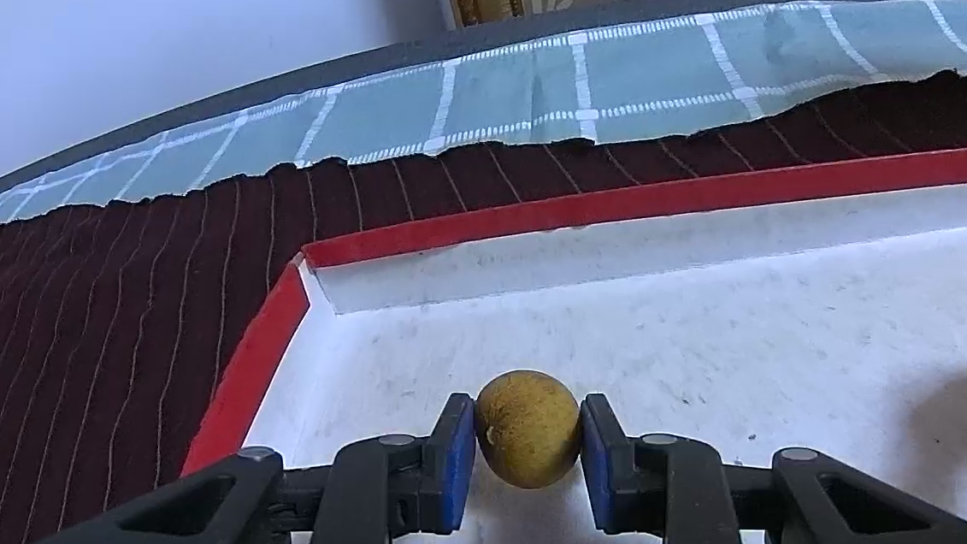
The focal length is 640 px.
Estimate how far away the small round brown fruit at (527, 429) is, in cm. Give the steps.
Physical size ≈ 2.8 cm
Edge pixels: (524, 370), (531, 489)
Apparent size = √((531 − 524)² + (489 − 370)²) = 119 px
Depth = focal length × physical size ÷ apparent size = 640 × 2.8 ÷ 119 = 15.1 cm
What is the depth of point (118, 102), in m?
0.736
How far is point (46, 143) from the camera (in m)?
0.724
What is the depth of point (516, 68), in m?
0.422
